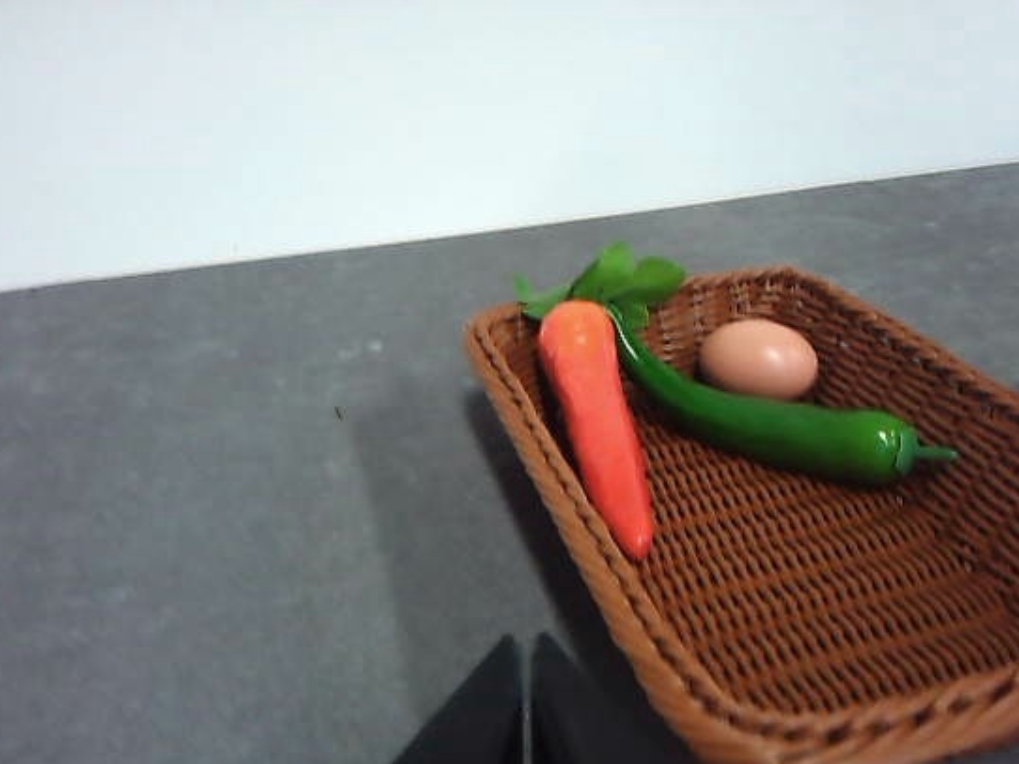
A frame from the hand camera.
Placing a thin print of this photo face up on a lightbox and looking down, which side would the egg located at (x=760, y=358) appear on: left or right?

Right

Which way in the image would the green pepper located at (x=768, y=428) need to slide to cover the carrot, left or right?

Left

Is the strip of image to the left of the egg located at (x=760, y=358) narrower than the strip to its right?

No

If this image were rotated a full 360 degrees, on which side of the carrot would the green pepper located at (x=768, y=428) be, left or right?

Right

